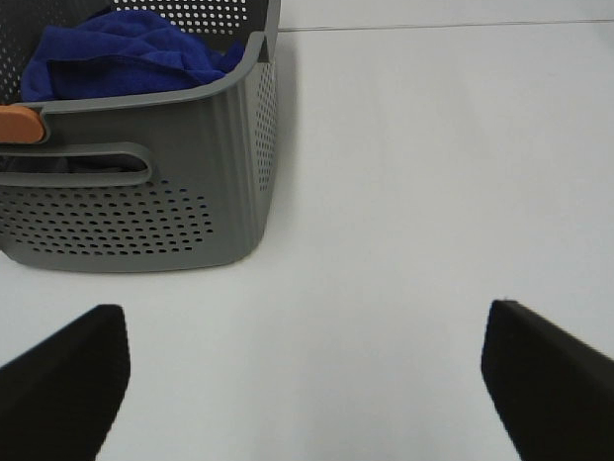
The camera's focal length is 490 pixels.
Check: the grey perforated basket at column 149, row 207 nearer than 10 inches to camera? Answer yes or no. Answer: No.
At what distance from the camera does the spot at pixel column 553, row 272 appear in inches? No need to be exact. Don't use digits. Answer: Seventeen inches.
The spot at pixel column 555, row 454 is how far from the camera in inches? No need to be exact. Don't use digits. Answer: Four inches.
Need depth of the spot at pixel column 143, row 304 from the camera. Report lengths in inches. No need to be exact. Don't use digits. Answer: Sixteen inches.
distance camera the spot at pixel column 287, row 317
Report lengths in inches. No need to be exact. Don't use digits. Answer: Sixteen inches.
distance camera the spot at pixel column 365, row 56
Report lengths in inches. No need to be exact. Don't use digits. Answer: Twenty-five inches.
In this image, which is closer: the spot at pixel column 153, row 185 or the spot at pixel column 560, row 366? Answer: The spot at pixel column 560, row 366.
